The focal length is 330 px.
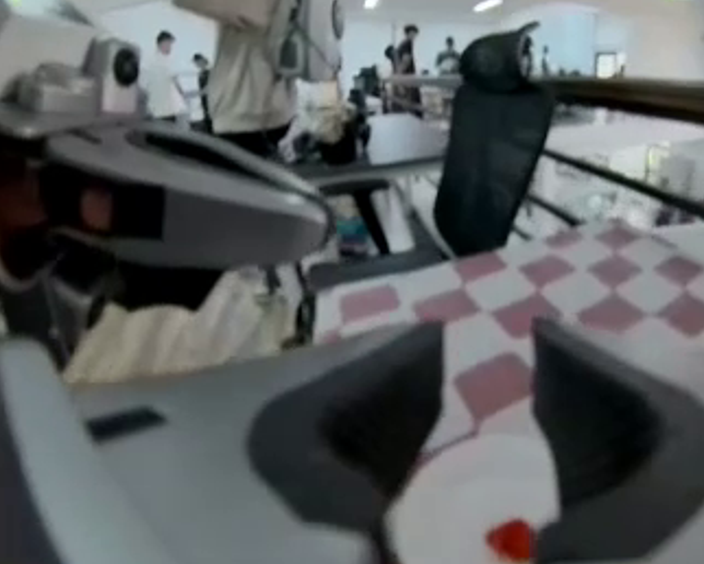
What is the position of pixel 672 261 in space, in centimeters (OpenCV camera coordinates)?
(49.2, 0.8, 36.9)

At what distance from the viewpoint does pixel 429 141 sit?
1.31 m

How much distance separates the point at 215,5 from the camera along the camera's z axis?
0.94 meters

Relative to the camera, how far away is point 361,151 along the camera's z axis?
120.1cm

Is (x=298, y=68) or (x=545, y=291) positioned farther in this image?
(x=298, y=68)

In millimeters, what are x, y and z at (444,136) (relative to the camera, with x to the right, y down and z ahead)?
(396, -651, 1362)

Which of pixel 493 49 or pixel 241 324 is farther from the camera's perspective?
pixel 241 324

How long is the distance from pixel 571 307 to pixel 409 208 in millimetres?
2122

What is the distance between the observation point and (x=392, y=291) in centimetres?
49.5

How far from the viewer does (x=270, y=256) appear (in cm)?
12.4

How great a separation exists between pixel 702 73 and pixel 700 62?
23.1 centimetres

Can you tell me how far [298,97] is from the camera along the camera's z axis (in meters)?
1.45

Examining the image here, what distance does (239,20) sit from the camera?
3.324 feet

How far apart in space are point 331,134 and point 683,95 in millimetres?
1054

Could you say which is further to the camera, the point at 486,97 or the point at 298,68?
the point at 298,68

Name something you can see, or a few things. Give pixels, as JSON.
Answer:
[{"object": "strawberry", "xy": [510, 543]}, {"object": "white plate", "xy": [438, 560]}]

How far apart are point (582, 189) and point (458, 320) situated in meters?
5.65

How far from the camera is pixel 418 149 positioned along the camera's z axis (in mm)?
1184
